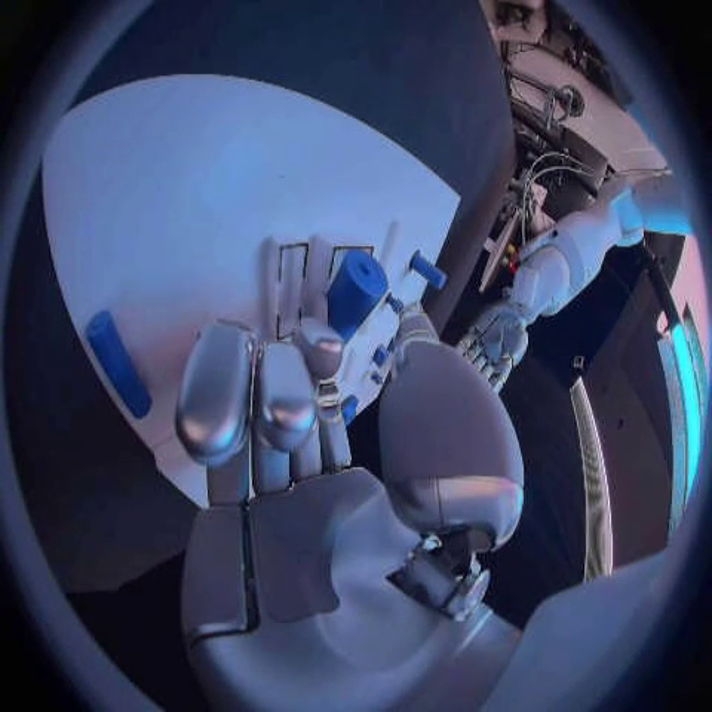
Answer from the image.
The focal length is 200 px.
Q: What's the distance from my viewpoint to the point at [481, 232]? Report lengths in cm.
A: The point at [481, 232] sits about 42.8 cm away.
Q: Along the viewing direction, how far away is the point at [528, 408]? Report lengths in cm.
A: About 125.7 cm.
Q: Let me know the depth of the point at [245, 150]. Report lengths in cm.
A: Looks like 6.9 cm.
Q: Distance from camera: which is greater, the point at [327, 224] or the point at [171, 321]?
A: The point at [327, 224] is further away.
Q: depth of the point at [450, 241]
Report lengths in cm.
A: Roughly 30.2 cm.
